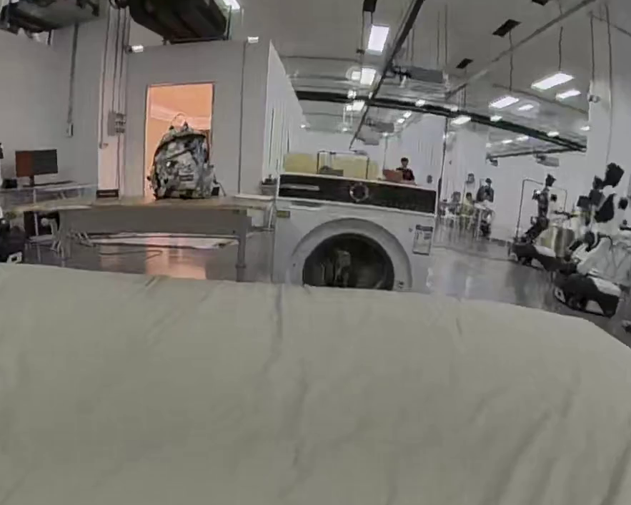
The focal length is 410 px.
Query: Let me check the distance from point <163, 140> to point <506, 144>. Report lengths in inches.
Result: I'd say 287.4 in.
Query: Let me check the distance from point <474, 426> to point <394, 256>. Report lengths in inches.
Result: I'd say 43.4 in.
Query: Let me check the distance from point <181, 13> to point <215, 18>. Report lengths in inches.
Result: I'd say 29.7 in.
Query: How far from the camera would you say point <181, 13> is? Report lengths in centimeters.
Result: It's 493.3 cm away.
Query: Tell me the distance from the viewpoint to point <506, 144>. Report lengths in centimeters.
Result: 722.2 cm.
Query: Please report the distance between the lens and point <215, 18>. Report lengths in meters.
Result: Depth: 5.568 m.
